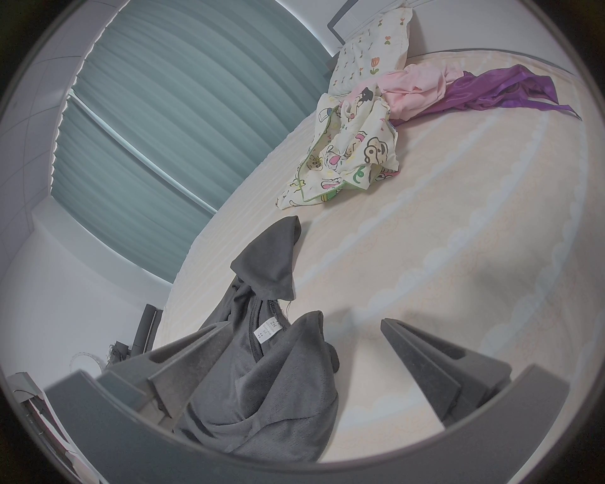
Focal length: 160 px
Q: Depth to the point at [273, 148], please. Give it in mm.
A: That's 1326 mm.
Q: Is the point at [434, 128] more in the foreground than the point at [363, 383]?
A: no
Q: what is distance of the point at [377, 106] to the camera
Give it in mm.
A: Roughly 160 mm from the viewpoint.
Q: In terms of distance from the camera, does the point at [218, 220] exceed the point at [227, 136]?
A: no
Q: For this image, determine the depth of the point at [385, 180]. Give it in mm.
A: Estimated at 196 mm.
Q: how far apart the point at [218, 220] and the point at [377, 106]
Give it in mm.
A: That's roughly 999 mm.
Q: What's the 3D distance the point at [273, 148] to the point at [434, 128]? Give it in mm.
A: approx 1406 mm
